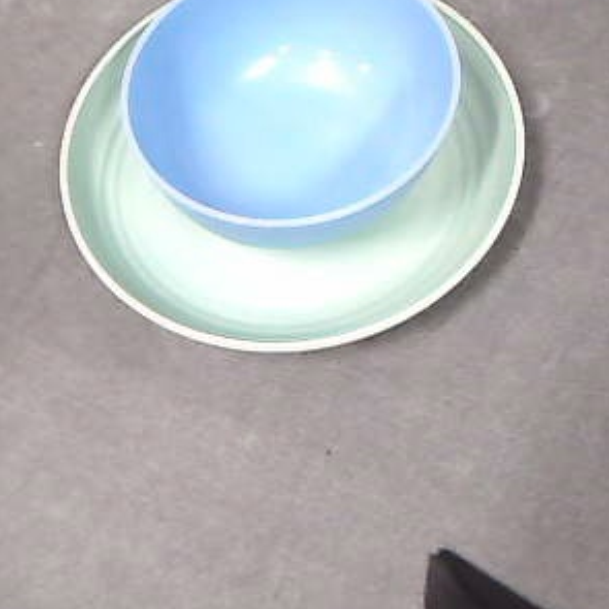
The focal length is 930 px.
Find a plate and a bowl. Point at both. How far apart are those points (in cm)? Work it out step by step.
Plate: at (226, 292), depth ≈ 40.5 cm
Bowl: at (290, 89), depth ≈ 44.5 cm
Difference across the image ≈ 10.5 cm
Depth difference = 44.5 - 40.5 = 4.0 cm
Straight-line distance = √(difference across the image² + depth difference²) = √(10.5² + 4.0²) = 11.2 cm
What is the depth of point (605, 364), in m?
0.370
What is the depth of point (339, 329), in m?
0.383
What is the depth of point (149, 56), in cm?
40.3
